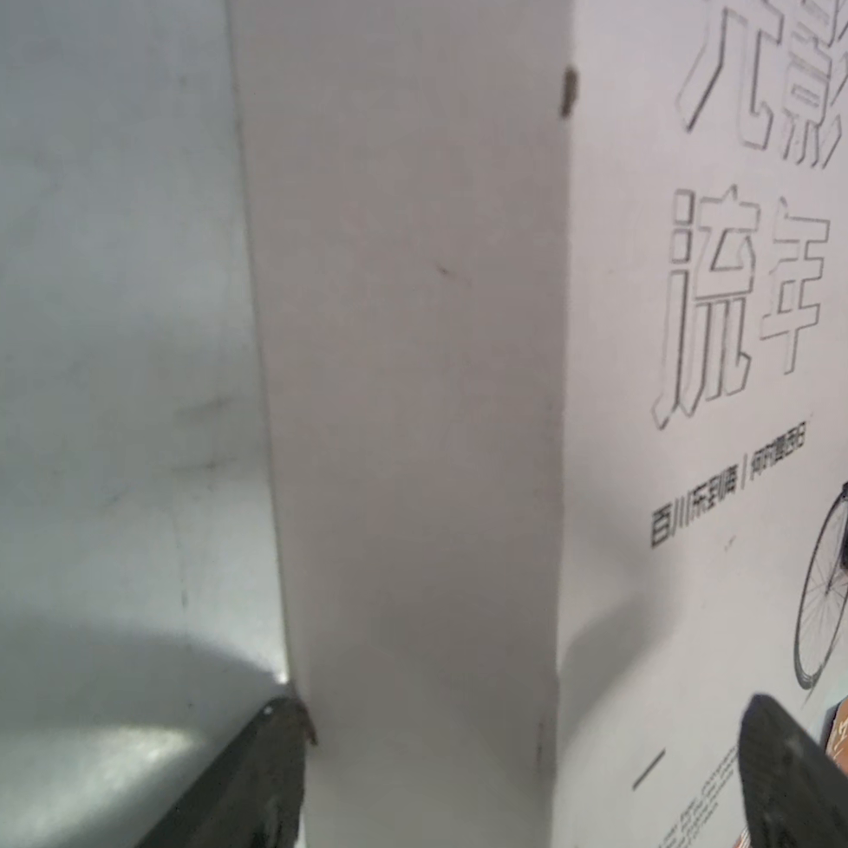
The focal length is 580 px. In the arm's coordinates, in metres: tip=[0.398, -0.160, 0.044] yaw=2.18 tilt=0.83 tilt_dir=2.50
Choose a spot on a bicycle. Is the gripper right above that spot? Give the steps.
Bicycle: pixel (827, 589)
Where the gripper would land: (507, 721)
Gap right in the image ≈ 0.138 m
Gap up in the image ≈ -0.033 m, after correcting for the viewing angle (in raw pixels, the point is above the landing spot)
Image right, in the arm's axes = (cos(yaw), sin(yaw)) = (cos(2.18), sin(2.18)) = (-0.572, 0.820)
Image up, in the arm's axes = (-sin(yaw), cos(yaw)) = (-0.820, -0.572)
Move = gap right · image right + gap up · image up = 0.138 · (-0.572, 0.820) + (-0.033) · (-0.820, -0.572) = (-0.052, 0.132) m
Goal = tip + move = (0.398, -0.160) + (-0.052, 0.132) = (0.346, -0.028) m
Distance to move = √((-0.052)² + 0.132²) = 0.142 m
Lined up (within 0.02 m)? 0.142 ≥ 0.02, so no
